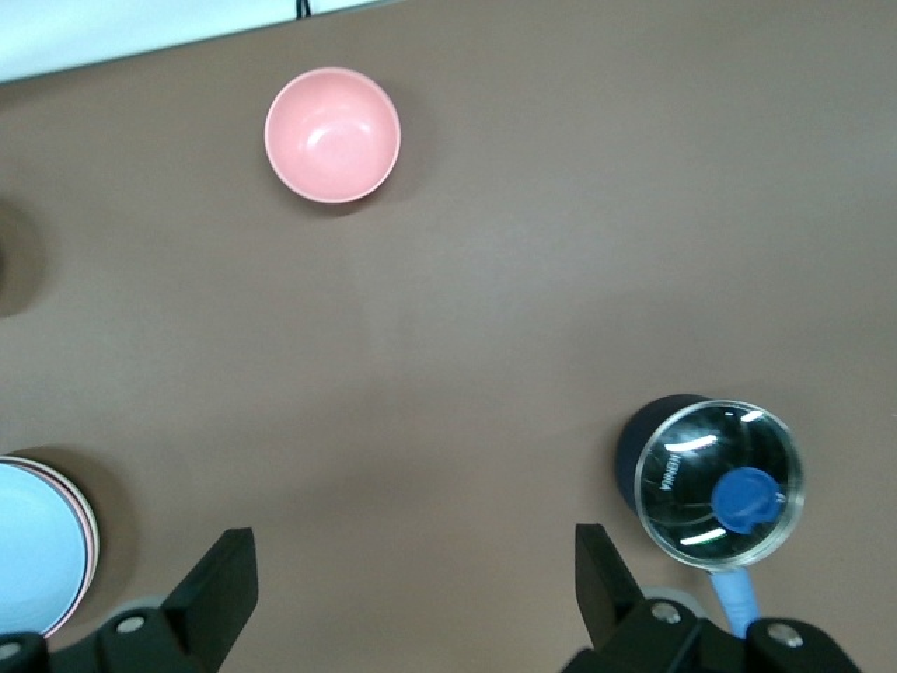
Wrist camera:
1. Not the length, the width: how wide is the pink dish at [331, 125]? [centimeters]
13.6 centimeters
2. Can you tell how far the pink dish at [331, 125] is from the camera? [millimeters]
575 millimeters
